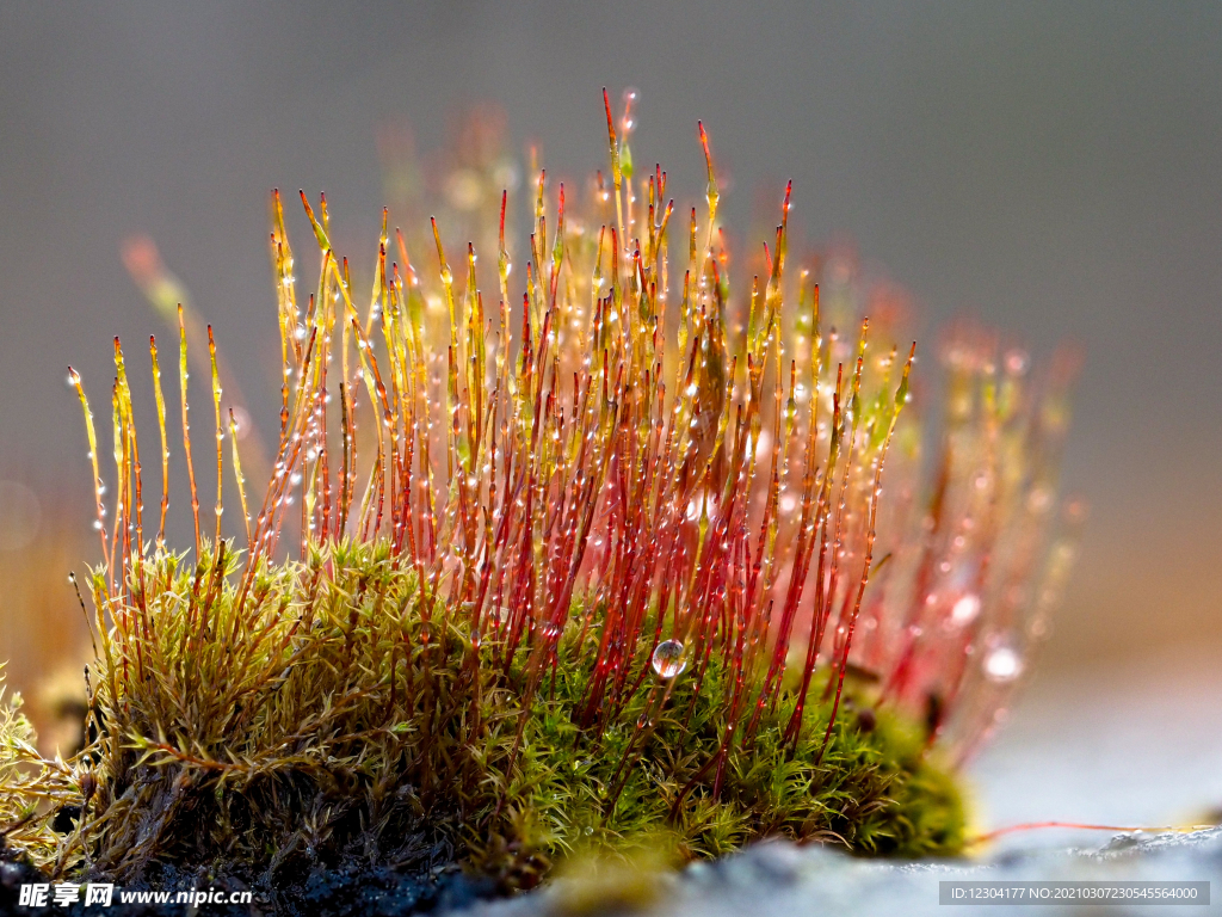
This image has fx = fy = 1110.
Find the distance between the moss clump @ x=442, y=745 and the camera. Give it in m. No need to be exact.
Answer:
Relative to the camera, the moss clump @ x=442, y=745 sits at a depth of 0.05 m.
